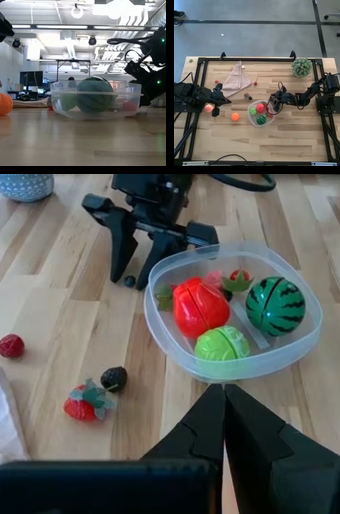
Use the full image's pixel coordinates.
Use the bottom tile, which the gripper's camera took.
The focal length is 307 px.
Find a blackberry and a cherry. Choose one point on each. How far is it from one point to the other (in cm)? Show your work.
Blackberry: pixel (114, 377), depth: about 29.4 cm
Cherry: pixel (10, 345), depth: about 31.3 cm
Difference in the image plane: about 11.7 cm
Depth difference = 31.3 - 29.4 = 1.9 cm
Straight-line distance = sqrt(difference in the image plane^2 + depth difference^2) = sqrt(11.7^2 + 1.9^2) = 11.9 cm
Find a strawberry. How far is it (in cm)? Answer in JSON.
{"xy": [85, 403], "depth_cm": 27.4}
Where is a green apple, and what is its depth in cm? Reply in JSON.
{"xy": [222, 343], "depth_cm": 28.6}
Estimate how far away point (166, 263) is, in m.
0.355
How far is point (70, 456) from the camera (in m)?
0.263
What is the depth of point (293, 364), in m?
0.331
